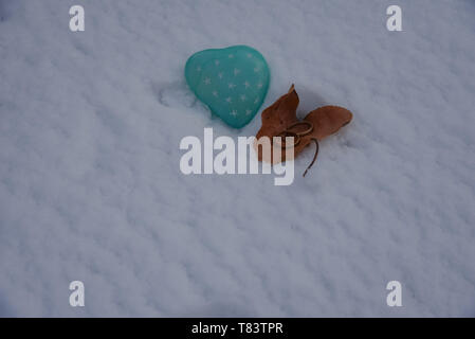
Between pixel (330, 226) and pixel (401, 3), which is nearer the lens? Answer in a sentence.
In the comparison between pixel (401, 3) and pixel (330, 226), the closer to the camera is pixel (330, 226).
What depth does the camera see the dry brown leaf at (293, 126) at? Answer in a sentence.
The camera sees the dry brown leaf at (293, 126) at a depth of 41.2 centimeters.
Looking at this photo, what's the depth of pixel (395, 282)? Answer in a sentence.
Seen from the camera, pixel (395, 282) lies at a depth of 38.0 centimeters.
Tell me if the mint green heart ornament at (230, 82) is nearer to the camera than 20 centimeters. Yes or no?
no
Can you tell how far pixel (138, 226) is from the camera? Answer in a sentence.
Pixel (138, 226) lies at roughly 39.2 centimeters from the camera.
